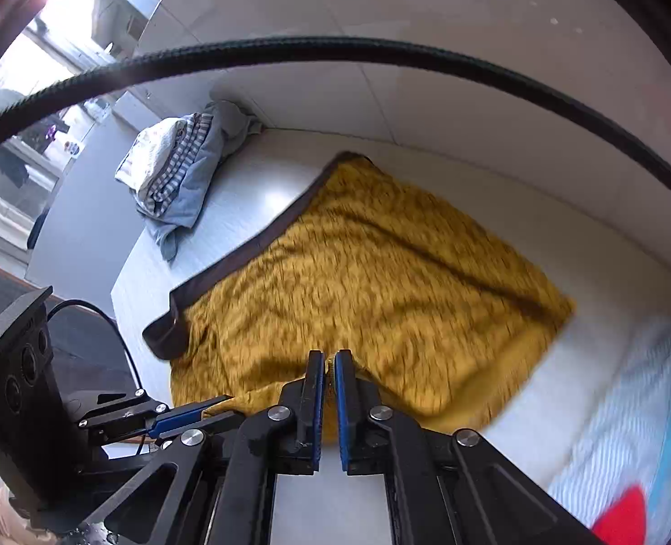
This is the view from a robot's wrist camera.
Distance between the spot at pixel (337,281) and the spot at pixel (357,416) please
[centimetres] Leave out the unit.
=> 12.5
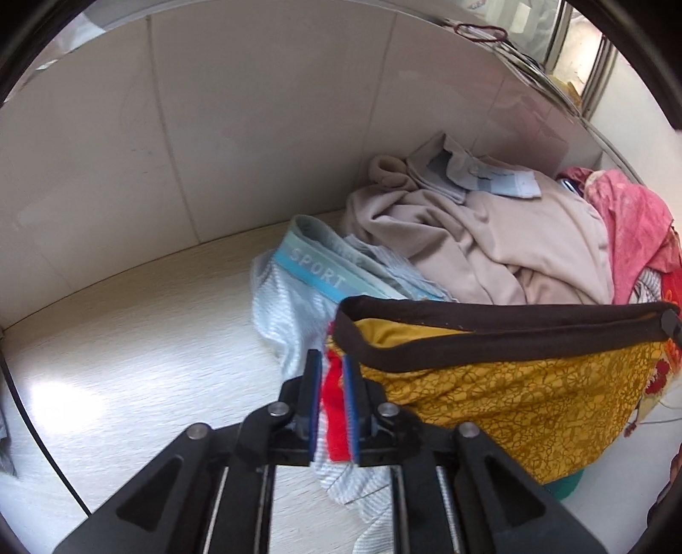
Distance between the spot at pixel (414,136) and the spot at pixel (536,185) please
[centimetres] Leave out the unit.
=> 20.1
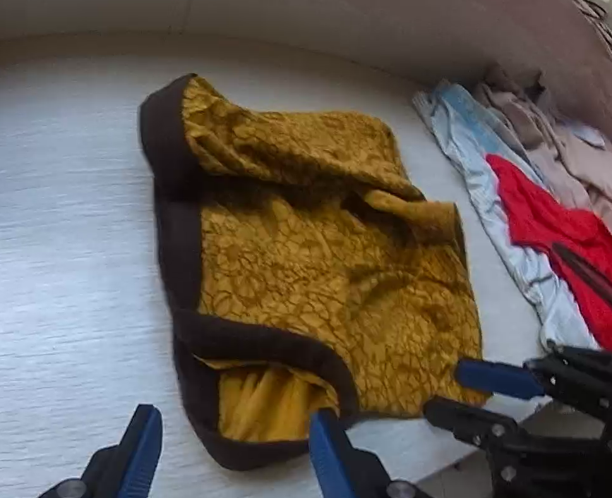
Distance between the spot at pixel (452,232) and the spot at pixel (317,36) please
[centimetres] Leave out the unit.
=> 26.8
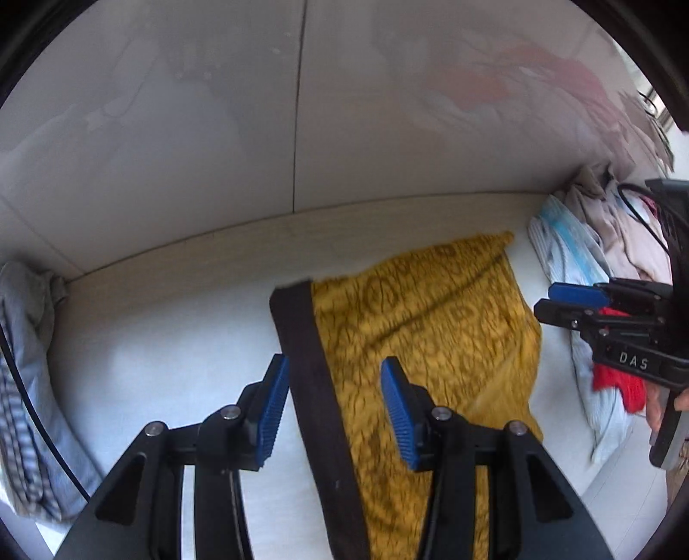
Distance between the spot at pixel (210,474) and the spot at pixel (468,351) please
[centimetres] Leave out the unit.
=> 17.2
